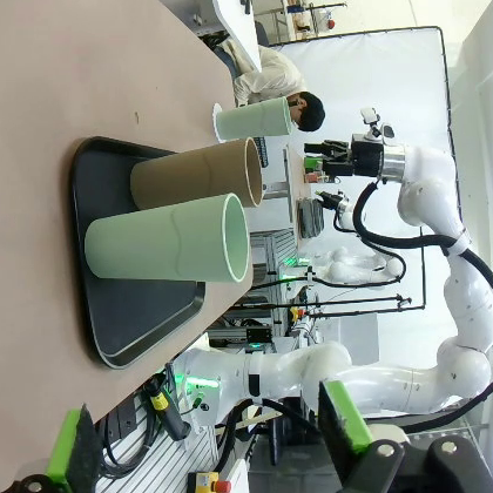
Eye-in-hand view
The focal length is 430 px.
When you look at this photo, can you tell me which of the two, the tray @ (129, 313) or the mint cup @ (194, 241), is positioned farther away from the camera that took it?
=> the tray
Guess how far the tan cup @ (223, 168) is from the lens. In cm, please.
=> 48.4 centimetres
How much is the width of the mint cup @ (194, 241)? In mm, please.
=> 72 millimetres
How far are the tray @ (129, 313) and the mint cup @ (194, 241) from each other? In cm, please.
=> 17.5 centimetres
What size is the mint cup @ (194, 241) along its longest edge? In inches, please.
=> 6.8 inches
